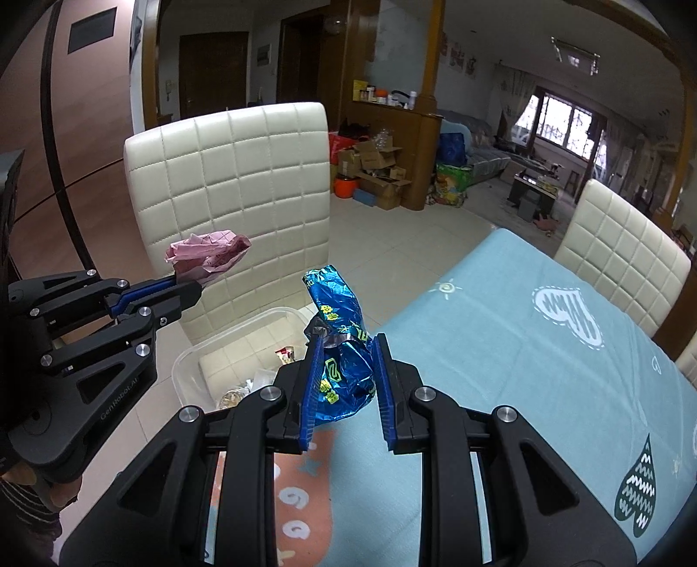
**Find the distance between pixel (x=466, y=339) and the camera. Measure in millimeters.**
Somewhere near 284mm.

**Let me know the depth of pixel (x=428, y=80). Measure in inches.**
The depth is 63.0in.

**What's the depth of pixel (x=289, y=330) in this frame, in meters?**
Pixel (x=289, y=330) sits about 0.513m away.

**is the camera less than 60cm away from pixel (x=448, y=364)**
Yes

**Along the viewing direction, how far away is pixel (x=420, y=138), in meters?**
1.862m or so.

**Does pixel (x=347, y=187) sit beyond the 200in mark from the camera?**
No

